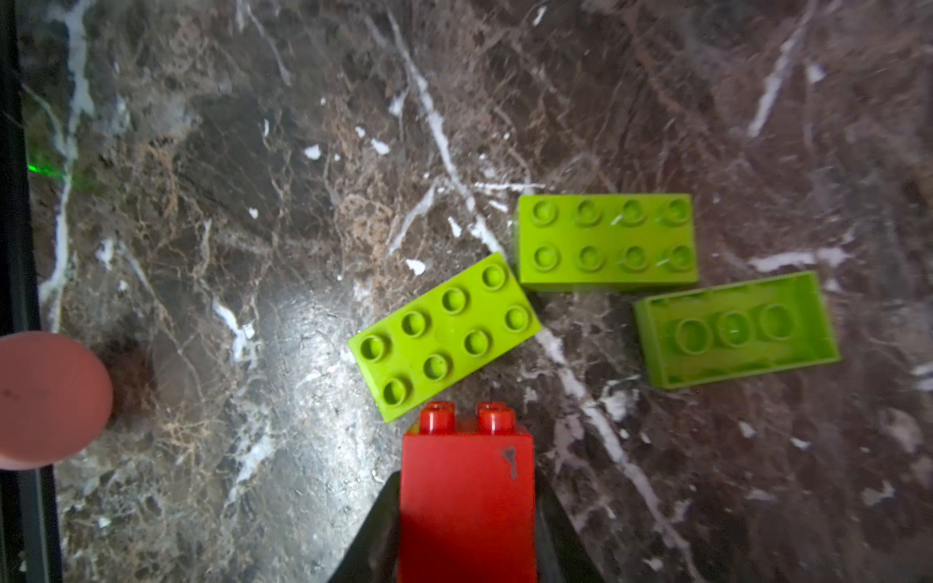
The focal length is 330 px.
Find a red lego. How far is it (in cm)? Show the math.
Position in the image: (468, 458)
Edges: (400, 492), (534, 492)
Span in pixels = 534 - 400 = 134 px
Physical span ~ 3.1 cm
Distance from the camera = focal length * physical span / span in pixels = 330 * 3.1 / 134 = 7.6 cm
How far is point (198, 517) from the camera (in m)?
0.130
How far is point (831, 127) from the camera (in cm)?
14.4
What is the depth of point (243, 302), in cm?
14.0
